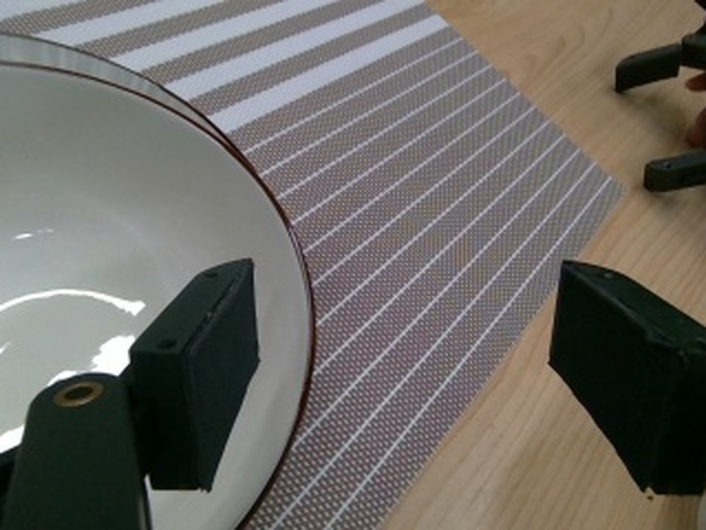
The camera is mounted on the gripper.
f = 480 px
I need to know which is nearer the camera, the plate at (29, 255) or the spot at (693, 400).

spot at (693, 400)

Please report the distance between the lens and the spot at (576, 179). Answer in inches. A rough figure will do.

11

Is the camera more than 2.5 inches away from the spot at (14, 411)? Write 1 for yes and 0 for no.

1

